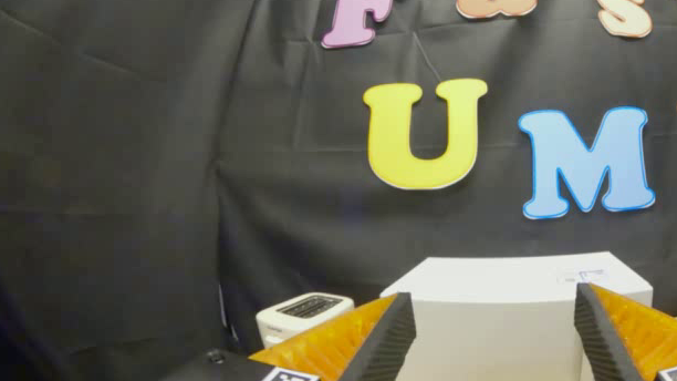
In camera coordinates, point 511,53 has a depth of 88.6cm.
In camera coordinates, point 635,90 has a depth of 70.4cm.
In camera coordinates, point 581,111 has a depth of 77.9cm.
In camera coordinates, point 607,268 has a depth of 52.3cm.
